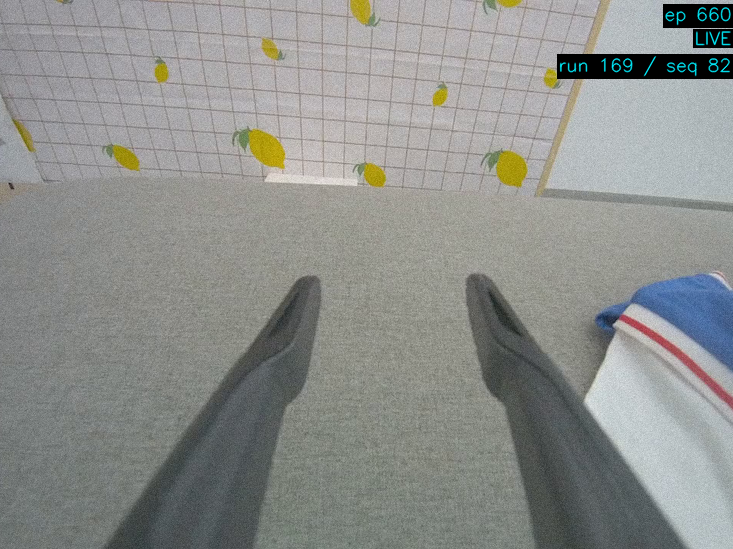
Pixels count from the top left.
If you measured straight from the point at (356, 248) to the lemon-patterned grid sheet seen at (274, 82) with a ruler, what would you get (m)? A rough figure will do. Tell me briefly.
roughly 0.65 meters
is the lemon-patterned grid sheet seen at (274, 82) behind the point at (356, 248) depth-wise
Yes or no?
Yes.
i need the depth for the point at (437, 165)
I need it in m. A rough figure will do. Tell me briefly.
Approximately 0.89 meters.
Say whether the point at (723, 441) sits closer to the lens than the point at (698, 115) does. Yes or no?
Yes.
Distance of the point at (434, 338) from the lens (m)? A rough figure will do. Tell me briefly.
About 0.22 meters.
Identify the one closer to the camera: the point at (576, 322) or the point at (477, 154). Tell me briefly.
The point at (576, 322), it seems.
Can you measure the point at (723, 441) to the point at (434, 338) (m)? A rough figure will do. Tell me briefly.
About 0.16 meters.
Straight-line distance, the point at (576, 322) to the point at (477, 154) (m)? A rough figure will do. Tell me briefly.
Best guess: 0.72 meters.
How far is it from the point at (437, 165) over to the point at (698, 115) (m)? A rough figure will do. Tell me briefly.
0.78 meters or so.
